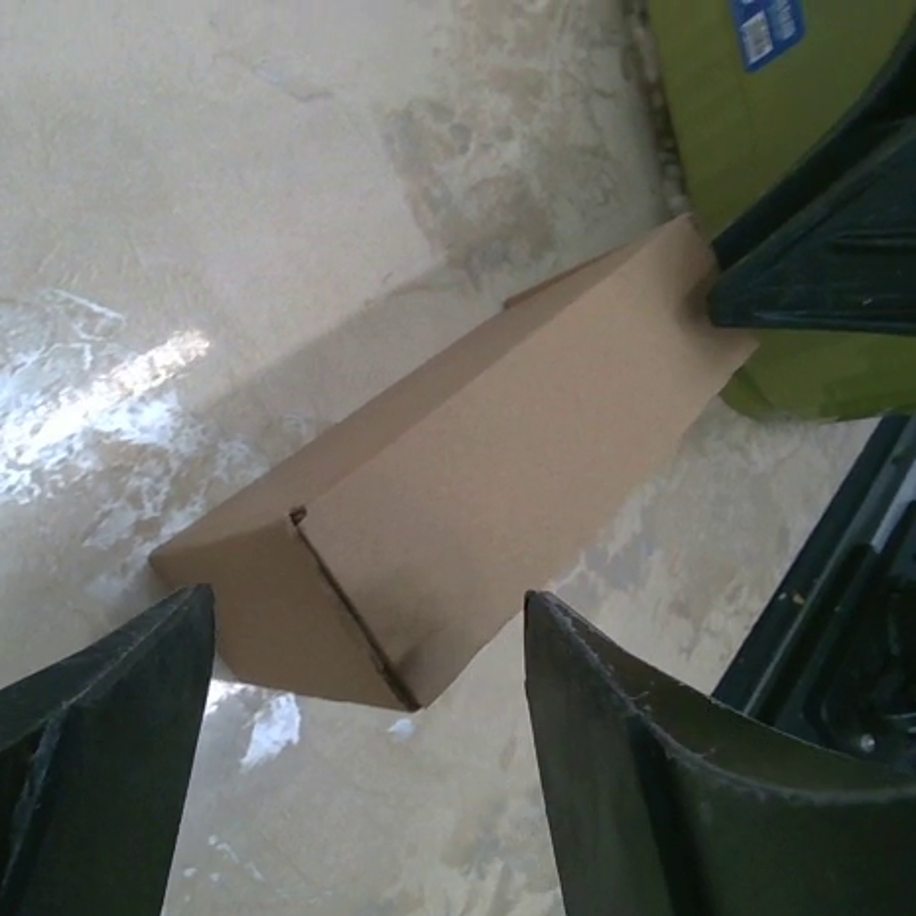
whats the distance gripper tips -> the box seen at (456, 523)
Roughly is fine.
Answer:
Approx. 3cm
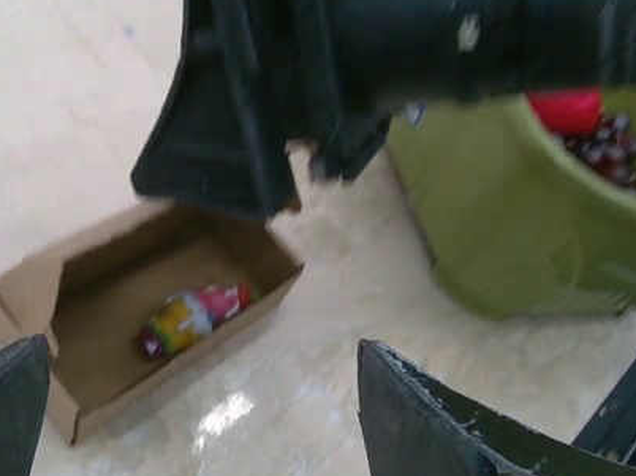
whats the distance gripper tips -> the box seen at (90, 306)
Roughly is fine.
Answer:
Approx. 28cm
